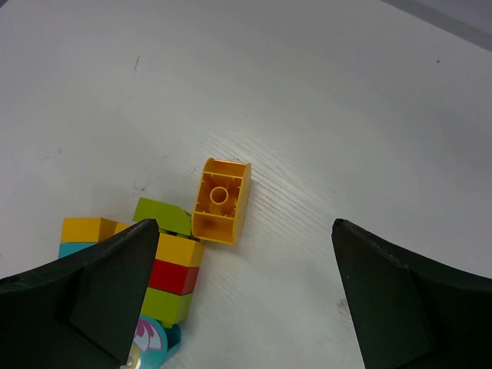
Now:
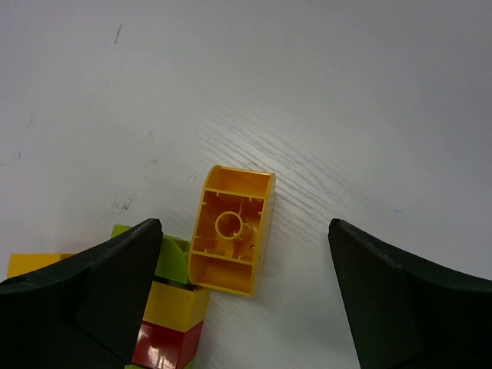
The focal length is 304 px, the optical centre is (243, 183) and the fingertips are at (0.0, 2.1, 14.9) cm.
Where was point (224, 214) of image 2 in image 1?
[215, 188]
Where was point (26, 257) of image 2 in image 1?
[76, 220]
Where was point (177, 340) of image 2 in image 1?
[183, 272]
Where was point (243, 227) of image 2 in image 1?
[228, 196]
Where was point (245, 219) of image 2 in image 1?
[229, 191]
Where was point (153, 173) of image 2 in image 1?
[163, 165]
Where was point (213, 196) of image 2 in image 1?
[208, 176]
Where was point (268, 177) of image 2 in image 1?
[245, 166]
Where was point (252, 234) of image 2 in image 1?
[234, 200]
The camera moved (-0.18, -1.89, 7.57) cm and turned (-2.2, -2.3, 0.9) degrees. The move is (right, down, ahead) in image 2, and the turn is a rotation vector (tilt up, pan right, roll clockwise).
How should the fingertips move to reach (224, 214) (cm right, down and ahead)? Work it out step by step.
Match in image 1: (215, 188)
Lens distortion: small
Corrected for the turn = (215, 188) rotated by (2.2, 2.3, -0.9) degrees = (227, 177)
Shift in y = 177 − 214 = -37 px
Pixels from centre = 177 − 183 = -6 px
Depth = (focal length × move down − pixels from centre × move ahead) / shift = (304 × (-1.89) − (-6) × 7.57) / (-37) = (-574.56 − (-45.42)) / (-37) = -529.14 / (-37) = 14.3 cm
Right of the camera = (x − centre x) × depth / focal length = (224 − 243) × 14.3 / 304 = -0.9 cm
Down from the camera = (y − centre y) × depth / focal length = (214 − 183) × 14.3 / 304 = 1.5 cm
Offset = (right, down, depth) − fingertips = (-0.9, 1.5, 14.3) − (0.0, 2.1, 14.9) = (-0.9, -0.6, -0.6) cm
If I closed now, would that point be between the fingertips? yes
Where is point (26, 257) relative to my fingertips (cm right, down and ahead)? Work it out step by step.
Match in image 1: (76, 220)
Lens distortion: small
Corrected for the turn = (76, 220) rotated by (2.2, 2.3, -0.9) degrees = (93, 210)
Shift in x = 93 − 26 = 67 px
Pixels from centre = 93 − 243 = -150 px
Depth = (focal length × move right − pixels from centre × move ahead) / shift = (304 × (-0.18) − (-150) × 7.57) / 67 = (-54.72 − (-1135.5)) / 67 = 1080.78 / 67 = 16.1 cm
Right of the camera ≈ -11.7 cm
Down from the camera ≈ 4.0 cm
Offset = (right, down, depth) − fingertips = (-11.7, 4.0, 16.1) − (0.0, 2.1, 14.9) = (-11.7, 1.9, 1.2) cm
If I closed now, would that point be between the fingertips? no
